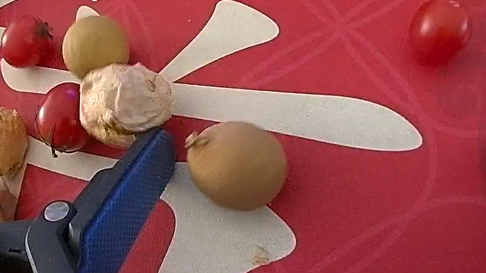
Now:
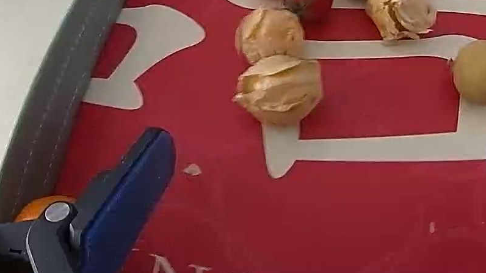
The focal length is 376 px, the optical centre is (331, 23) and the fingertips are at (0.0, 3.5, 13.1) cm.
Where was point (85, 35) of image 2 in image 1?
out of view
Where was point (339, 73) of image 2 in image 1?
[46, 193]
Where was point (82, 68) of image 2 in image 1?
out of view
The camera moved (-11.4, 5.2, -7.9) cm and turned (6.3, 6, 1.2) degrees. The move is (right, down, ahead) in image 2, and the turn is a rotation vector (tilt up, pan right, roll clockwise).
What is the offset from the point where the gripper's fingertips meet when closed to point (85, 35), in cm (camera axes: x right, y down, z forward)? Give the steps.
In image 1: out of view, so can't triangulate
Estimated depth ~ 14.0 cm
Right of the camera ~ -10.8 cm
Down from the camera ~ 0.5 cm
Offset = (right, down, depth) - fingertips = (-10.8, 0.5, 14.0) - (0.0, 3.5, 13.1) = (-10.8, -3.0, 0.9) cm
Between the fingers? no
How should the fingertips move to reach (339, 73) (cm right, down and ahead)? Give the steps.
In image 1: (46, 193)
Lens distortion: too large to triangulate
Estimated depth ~ 15.8 cm
Right of the camera = (x - centre x) * depth / focal length = (339 - 331) * 15.8 / 376 = 0.3 cm
Down from the camera = (y - centre y) * depth / focal length = (73 - 23) * 15.8 / 376 = 2.1 cm
Offset = (right, down, depth) - fingertips = (0.3, 2.1, 15.8) - (0.0, 3.5, 13.1) = (0.3, -1.4, 2.7) cm
Between the fingers? no
